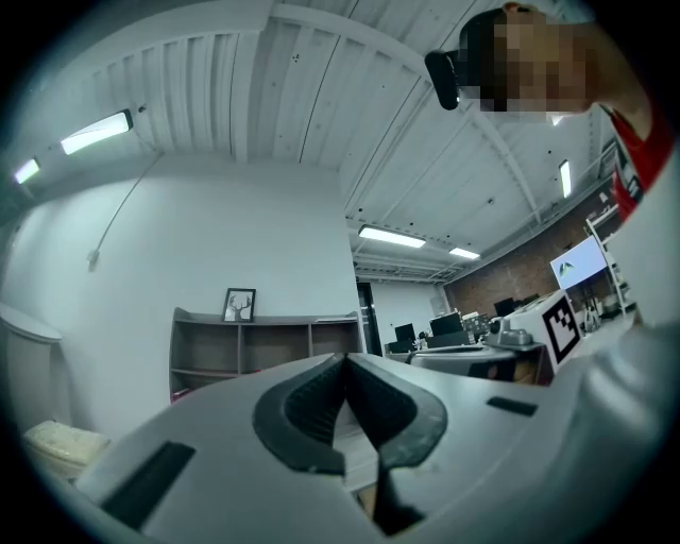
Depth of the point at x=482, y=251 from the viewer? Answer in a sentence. The range from the camera to the point at x=482, y=251 is 3.68 meters.
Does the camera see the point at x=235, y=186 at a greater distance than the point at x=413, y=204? No.
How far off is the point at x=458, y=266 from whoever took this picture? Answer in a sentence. The camera is separated from the point at x=458, y=266 by 4.11 meters.
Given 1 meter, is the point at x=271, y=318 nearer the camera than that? Yes.
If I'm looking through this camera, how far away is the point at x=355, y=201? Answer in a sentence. The distance from the camera to the point at x=355, y=201 is 2.06 meters.
